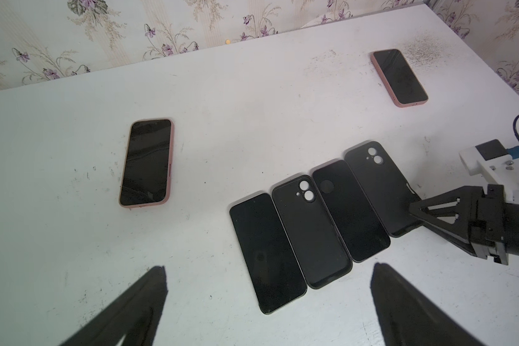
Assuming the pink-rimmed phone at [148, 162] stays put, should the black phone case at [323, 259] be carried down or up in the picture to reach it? Up.
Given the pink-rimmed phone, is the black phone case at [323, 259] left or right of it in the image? Right.
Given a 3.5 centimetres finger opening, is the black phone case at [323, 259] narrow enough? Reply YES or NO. NO.
